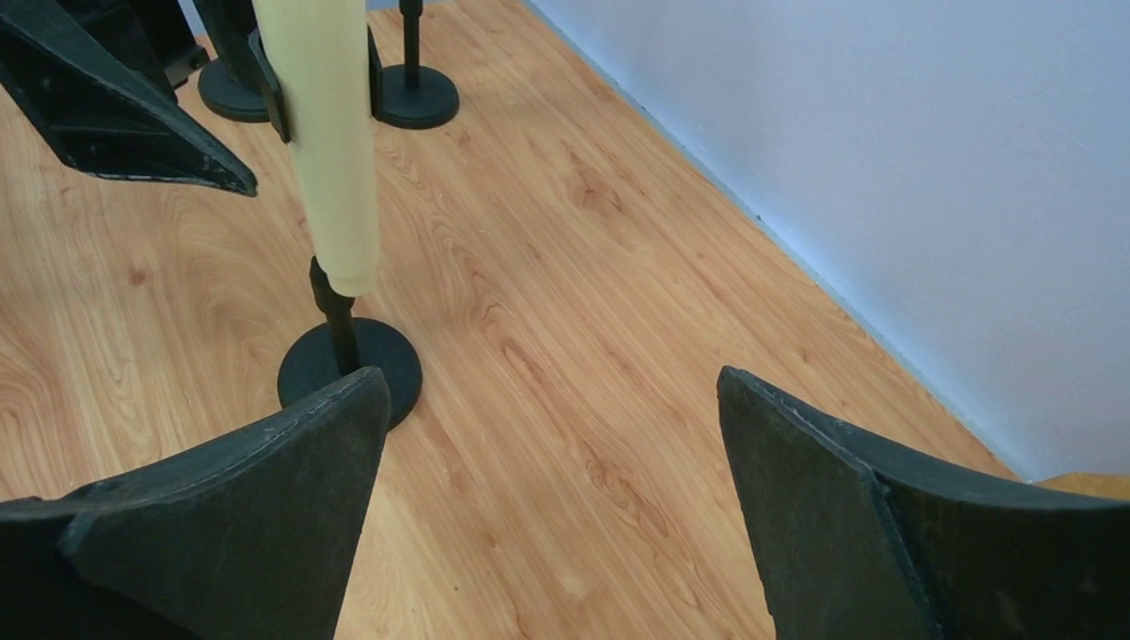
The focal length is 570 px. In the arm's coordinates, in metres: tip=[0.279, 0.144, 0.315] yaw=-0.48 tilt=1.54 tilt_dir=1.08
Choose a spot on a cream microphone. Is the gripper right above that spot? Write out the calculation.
Cream microphone: at (327, 147)
Where the gripper would land: (454, 612)
Offset right in the picture ≈ -0.085 m
Offset up in the picture ≈ 0.120 m
Picture right, in the arm's axes = (cos(yaw), sin(yaw)) = (cos(-0.48), sin(-0.48)) = (0.887, -0.462)
Picture up, in the arm's axes = (-sin(yaw), cos(yaw)) = (0.462, 0.887)
Move = offset right × picture right + offset up × picture up = -0.085 × (0.887, -0.462) + 0.120 × (0.462, 0.887) = (-0.020, 0.146) m
Target = tip + move = (0.279, 0.144) + (-0.020, 0.146) = (0.259, 0.290) m
Length of the move = √((-0.020)² + 0.146²) = 0.147 m
Lined up (within 0.02 m)? 0.147 ≥ 0.02, so no
